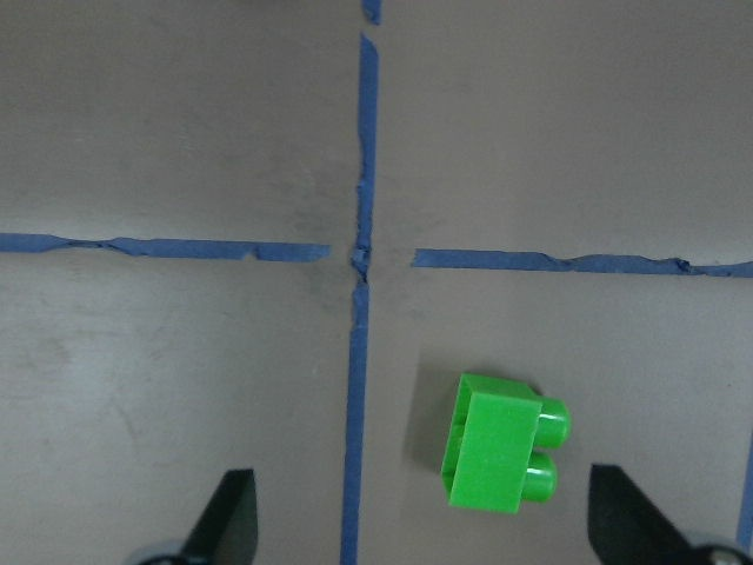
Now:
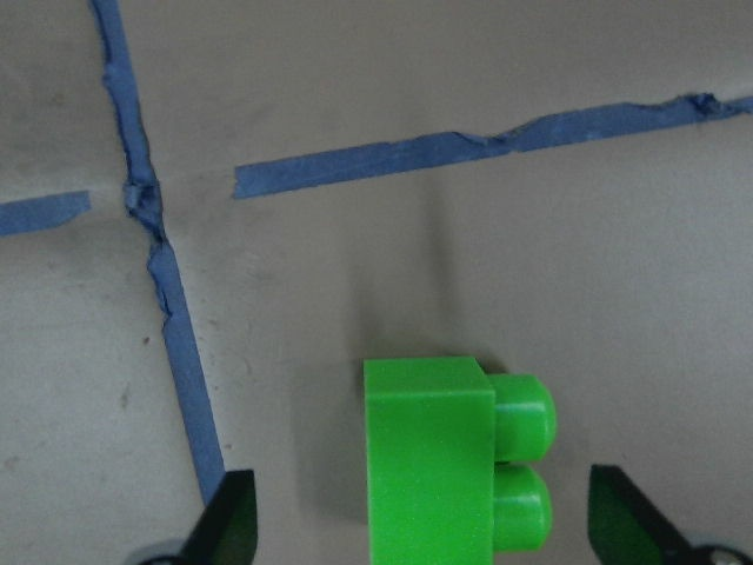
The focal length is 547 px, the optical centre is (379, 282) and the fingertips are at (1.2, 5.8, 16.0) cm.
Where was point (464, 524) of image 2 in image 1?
[508, 478]
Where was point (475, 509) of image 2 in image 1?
[516, 471]
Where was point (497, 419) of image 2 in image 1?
[538, 421]
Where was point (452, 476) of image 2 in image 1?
[508, 449]
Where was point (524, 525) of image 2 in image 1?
[539, 487]
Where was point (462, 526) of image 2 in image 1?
[508, 479]
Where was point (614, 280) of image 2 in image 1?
[615, 354]
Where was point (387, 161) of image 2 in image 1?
[501, 262]
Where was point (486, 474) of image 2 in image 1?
[526, 453]
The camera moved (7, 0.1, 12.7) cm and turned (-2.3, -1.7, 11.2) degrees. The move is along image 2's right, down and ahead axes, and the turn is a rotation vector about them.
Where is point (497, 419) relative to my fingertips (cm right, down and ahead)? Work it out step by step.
In image 1: (538, 421)
Lens distortion: small
With the camera's turn undone = (538, 421) rotated by (2.3, 1.7, -11.2) degrees = (576, 364)
Disparity in x = 576 − 497 = 79 px
Pixels from centre = 576 − 379 = 197 px
Depth = (focal length × move right − pixels from centre × move ahead) / disparity = (547 × 7 − 197 × 12.7) / 79 = (3829 − 2501.9) / 79 = 1327.1 / 79 = 16.8 cm
Right of the camera = (x − centre x) × depth / focal length = (497 − 379) × 16.8 / 547 = 3.6 cm
Down from the camera = (y − centre y) × depth / focal length = (419 − 282) × 16.8 / 547 = 4.2 cm
Offset = (right, down, depth) − fingertips = (3.6, 4.2, 16.8) − (1.2, 5.8, 16.0) = (2.4, -1.6, 0.8) cm
If I closed now, would that point be between the fingertips? maybe
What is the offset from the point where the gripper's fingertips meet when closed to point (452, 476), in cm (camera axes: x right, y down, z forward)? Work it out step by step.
In image 1: (508, 449)
Lens distortion: small
With the camera's turn undone = (508, 449) rotated by (2.3, 1.7, -11.2) degrees = (552, 397)
Disparity in x = 552 − 452 = 100 px
Pixels from centre = 552 − 379 = 173 px
Depth = (focal length × move right − pixels from centre × move ahead) / disparity = (547 × 7 − 173 × 12.7) / 100 = (3829 − 2197.1) / 100 = 1631.9 / 100 = 16.3 cm
Right of the camera = (x − centre x) × depth / focal length = (452 − 379) × 16.3 / 547 = 2.2 cm
Down from the camera = (y − centre y) × depth / focal length = (476 − 282) × 16.3 / 547 = 5.8 cm
Offset = (right, down, depth) − fingertips = (2.2, 5.8, 16.3) − (1.2, 5.8, 16.0) = (1.0, 0.0, 0.3) cm
If I closed now, would that point be between the fingertips? yes
